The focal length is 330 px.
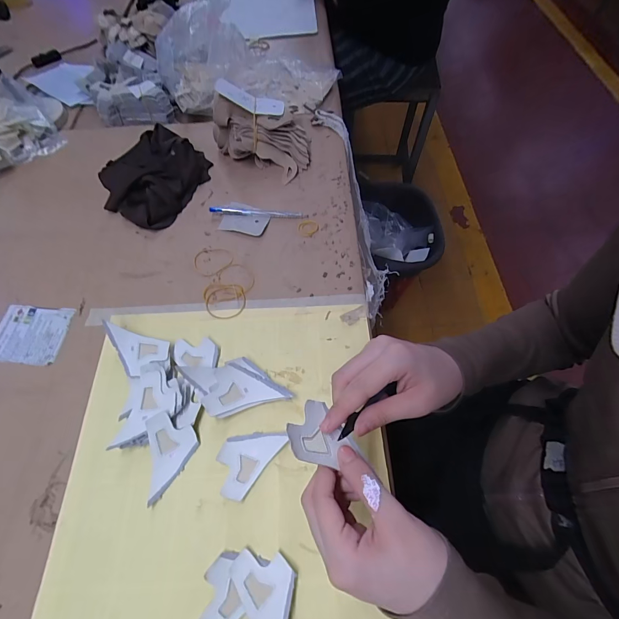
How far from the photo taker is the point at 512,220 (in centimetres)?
151.5

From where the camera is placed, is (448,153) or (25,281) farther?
(448,153)

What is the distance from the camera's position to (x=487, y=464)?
404 millimetres

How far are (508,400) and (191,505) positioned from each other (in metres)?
0.400

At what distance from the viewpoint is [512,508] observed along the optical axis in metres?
0.363

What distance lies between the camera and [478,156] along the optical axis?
1695 mm

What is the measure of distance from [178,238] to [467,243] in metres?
1.265

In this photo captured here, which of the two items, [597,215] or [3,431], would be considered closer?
[3,431]

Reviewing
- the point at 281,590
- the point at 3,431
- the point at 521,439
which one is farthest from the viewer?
the point at 521,439

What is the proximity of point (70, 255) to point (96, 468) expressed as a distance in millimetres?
280

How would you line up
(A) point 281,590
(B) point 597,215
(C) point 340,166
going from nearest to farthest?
(A) point 281,590 < (C) point 340,166 < (B) point 597,215

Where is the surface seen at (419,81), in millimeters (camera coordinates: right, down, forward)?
(334, -699, 1014)

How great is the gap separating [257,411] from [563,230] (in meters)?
1.709

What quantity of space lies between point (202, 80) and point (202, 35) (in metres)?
0.075

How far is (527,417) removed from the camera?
41.1 cm

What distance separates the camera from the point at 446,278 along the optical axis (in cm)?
130.3

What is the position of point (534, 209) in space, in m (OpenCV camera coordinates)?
(1.043, -0.468, 1.567)

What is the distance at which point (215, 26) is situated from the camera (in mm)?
564

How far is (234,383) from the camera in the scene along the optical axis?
357mm

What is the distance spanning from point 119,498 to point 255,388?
0.534 ft

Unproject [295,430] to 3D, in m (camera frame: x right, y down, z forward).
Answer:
(-0.010, 0.086, 0.240)

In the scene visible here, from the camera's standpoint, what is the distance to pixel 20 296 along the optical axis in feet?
1.368
